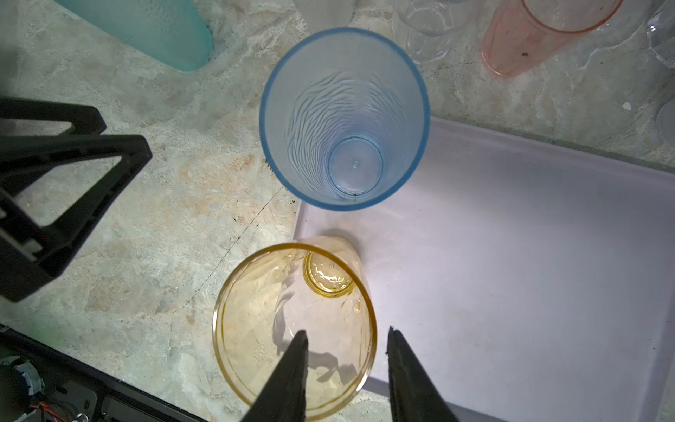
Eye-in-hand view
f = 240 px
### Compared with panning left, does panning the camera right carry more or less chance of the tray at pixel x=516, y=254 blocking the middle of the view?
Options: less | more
more

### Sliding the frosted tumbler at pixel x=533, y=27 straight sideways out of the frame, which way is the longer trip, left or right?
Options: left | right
left

